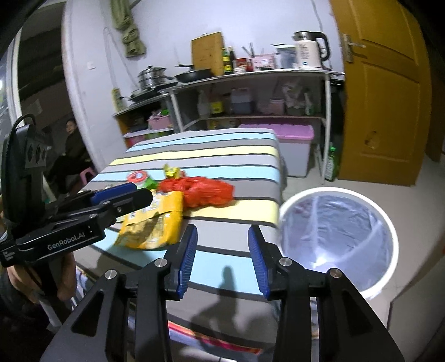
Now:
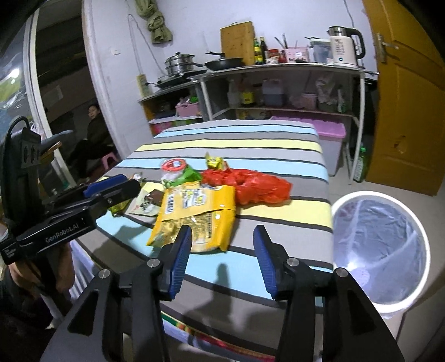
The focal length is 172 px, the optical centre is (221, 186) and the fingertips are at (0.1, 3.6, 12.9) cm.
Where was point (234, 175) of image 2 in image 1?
[182, 182]
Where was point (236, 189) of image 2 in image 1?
[184, 194]
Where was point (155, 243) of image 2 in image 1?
[120, 243]
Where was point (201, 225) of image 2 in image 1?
[156, 226]
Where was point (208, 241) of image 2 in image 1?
[160, 238]
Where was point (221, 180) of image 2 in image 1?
[172, 187]
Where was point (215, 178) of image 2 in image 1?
[167, 186]
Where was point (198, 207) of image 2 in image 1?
[153, 211]
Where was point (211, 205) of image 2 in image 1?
[162, 209]
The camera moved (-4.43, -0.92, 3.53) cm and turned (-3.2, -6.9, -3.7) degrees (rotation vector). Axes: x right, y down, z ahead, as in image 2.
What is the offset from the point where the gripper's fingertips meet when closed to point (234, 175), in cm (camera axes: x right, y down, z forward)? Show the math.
In image 1: (182, 182)
Lens distortion: small
Without the rotation = (182, 182) rotated by (3.2, 6.9, 3.7) degrees = (204, 171)
Disparity in x = 204 − 234 = -30 px
Pixels from centre = 204 − 221 = -17 px
Depth = (focal length × move right − pixels from centre × move ahead) / disparity = (172 × (-4.43) − (-17) × 3.53) / (-30) = (-761.96 − (-60.01)) / (-30) = -701.95 / (-30) = 23.4 cm
Right of the camera = (x − centre x) × depth / focal length = (234 − 221) × 23.4 / 172 = 1.8 cm
Down from the camera = (y − centre y) × depth / focal length = (175 − 186) × 23.4 / 172 = -1.5 cm
From the fingertips = (right, down, depth) − fingertips = (1.8, -1.5, 23.4) − (0.1, 3.6, 12.9) = (1.7, -5.1, 10.5) cm
Would the fingertips close on that exact spot? no
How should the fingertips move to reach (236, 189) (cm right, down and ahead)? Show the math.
In image 1: (184, 194)
Lens distortion: small
Without the rotation = (184, 194) rotated by (3.2, 6.9, 3.7) degrees = (205, 183)
Disparity in x = 205 − 236 = -31 px
Pixels from centre = 205 − 221 = -16 px
Depth = (focal length × move right − pixels from centre × move ahead) / disparity = (172 × (-4.43) − (-16) × 3.53) / (-31) = (-761.96 − (-56.48)) / (-31) = -705.48 / (-31) = 22.8 cm
Right of the camera = (x − centre x) × depth / focal length = (236 − 221) × 22.8 / 172 = 2.0 cm
Down from the camera = (y − centre y) × depth / focal length = (189 − 186) × 22.8 / 172 = 0.4 cm
From the fingertips = (right, down, depth) − fingertips = (2.0, 0.4, 22.8) − (0.1, 3.6, 12.9) = (1.9, -3.2, 9.9) cm
Would the fingertips close on that exact spot? no
